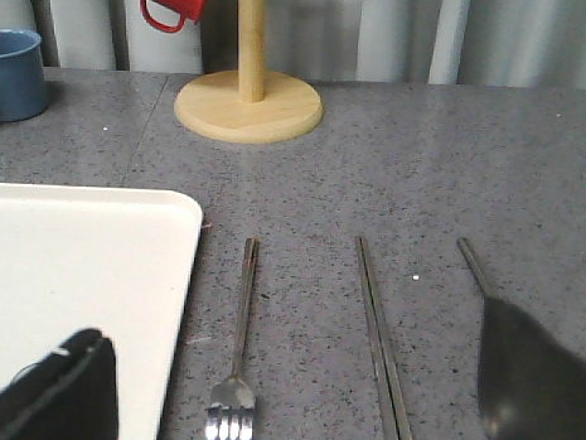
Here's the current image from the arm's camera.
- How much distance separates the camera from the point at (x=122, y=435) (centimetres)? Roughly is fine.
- ~32 centimeters
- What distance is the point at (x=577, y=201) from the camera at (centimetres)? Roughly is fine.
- ~52 centimeters
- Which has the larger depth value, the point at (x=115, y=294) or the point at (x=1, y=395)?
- The point at (x=115, y=294)
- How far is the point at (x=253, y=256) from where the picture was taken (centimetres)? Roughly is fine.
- ~44 centimeters
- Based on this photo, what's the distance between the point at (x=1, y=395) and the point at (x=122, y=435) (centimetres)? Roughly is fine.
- ~25 centimeters
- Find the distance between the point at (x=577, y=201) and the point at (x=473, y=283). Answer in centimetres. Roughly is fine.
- ~15 centimeters
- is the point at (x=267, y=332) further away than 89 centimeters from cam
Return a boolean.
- False
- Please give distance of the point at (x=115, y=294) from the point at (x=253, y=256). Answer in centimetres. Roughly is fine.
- ~10 centimeters
